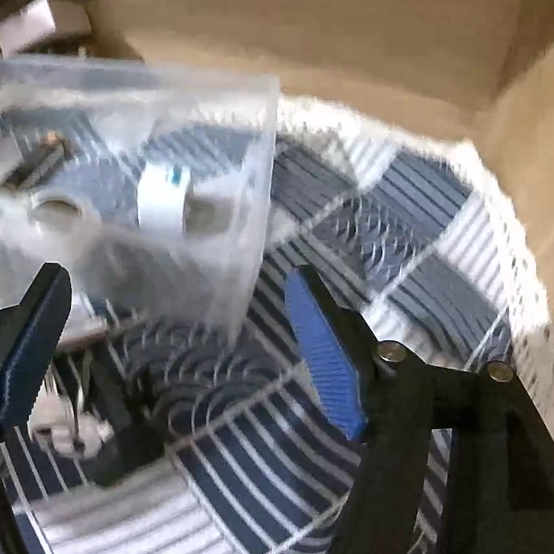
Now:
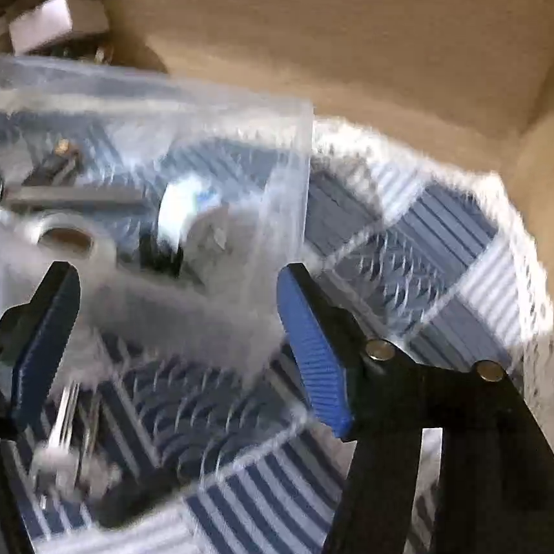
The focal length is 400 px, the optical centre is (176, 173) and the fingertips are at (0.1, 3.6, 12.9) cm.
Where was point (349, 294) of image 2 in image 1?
[327, 254]
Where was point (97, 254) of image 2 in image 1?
[85, 224]
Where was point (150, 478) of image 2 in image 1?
[142, 431]
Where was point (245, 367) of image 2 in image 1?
[229, 324]
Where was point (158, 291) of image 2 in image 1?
[143, 258]
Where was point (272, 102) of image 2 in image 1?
[245, 87]
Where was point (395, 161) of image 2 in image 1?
[367, 133]
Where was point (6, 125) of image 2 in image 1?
out of view
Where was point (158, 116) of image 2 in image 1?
[139, 105]
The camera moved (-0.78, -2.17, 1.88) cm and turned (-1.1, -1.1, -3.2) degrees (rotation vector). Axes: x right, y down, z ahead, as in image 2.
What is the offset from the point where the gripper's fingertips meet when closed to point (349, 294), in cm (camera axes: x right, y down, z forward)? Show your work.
Match in image 1: (327, 254)
Lens distortion: too large to triangulate
Depth ≈ 22.3 cm
Right of the camera ≈ 10.8 cm
Down from the camera ≈ 7.5 cm
Offset = (right, down, depth) − fingertips = (10.8, 7.5, 22.3) − (0.1, 3.6, 12.9) = (10.7, 3.9, 9.4) cm
Between the fingers? no
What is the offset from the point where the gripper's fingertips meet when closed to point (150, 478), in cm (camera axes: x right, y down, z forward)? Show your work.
Match in image 1: (142, 431)
Lens distortion: too large to triangulate
Depth ≈ 14.5 cm
Right of the camera ≈ -1.2 cm
Down from the camera ≈ 14.1 cm
Offset = (right, down, depth) − fingertips = (-1.2, 14.1, 14.5) − (0.1, 3.6, 12.9) = (-1.3, 10.5, 1.6) cm
Between the fingers? no
